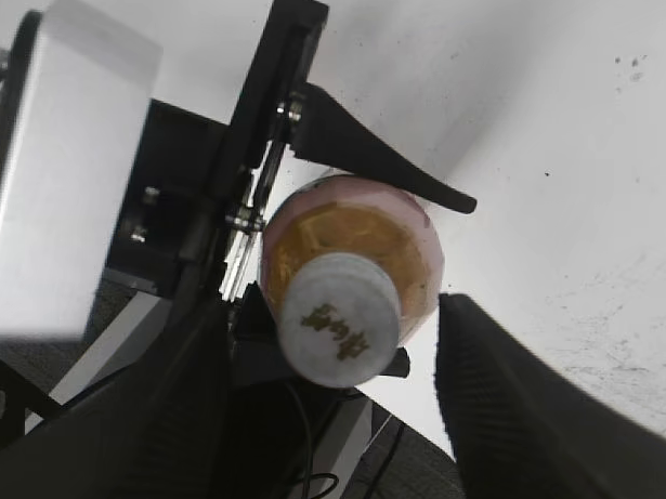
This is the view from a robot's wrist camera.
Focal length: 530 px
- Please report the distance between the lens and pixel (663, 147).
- 30.0cm
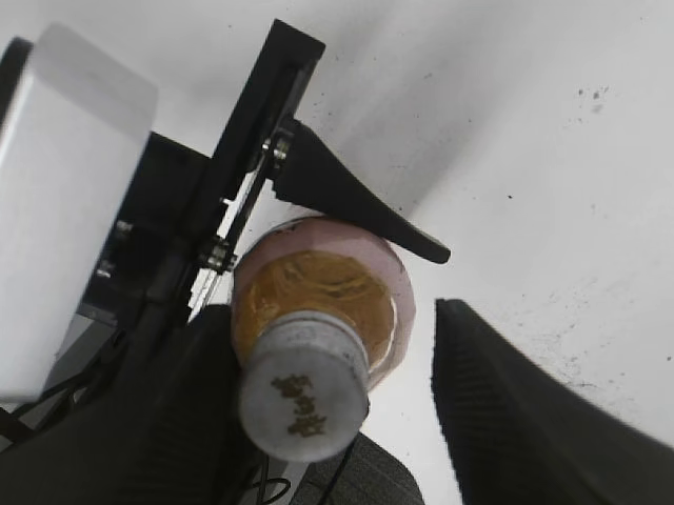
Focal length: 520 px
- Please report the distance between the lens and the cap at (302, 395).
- 11.3cm
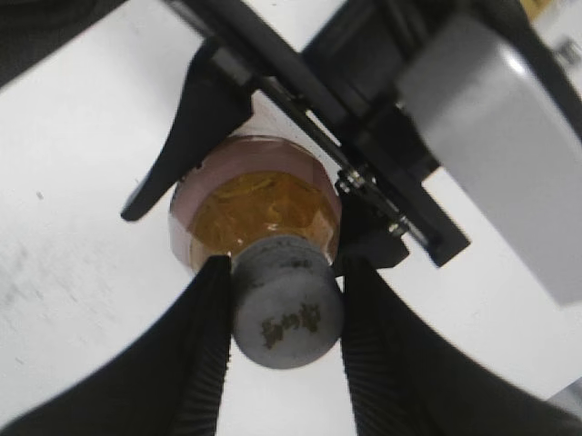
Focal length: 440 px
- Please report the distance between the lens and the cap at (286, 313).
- 10.5cm
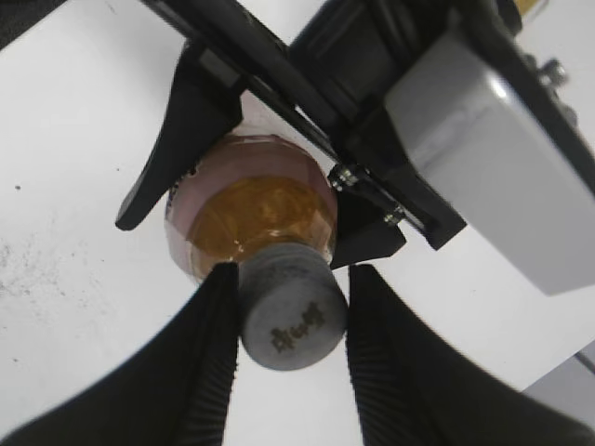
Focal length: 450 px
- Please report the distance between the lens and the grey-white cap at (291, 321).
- 10.6cm
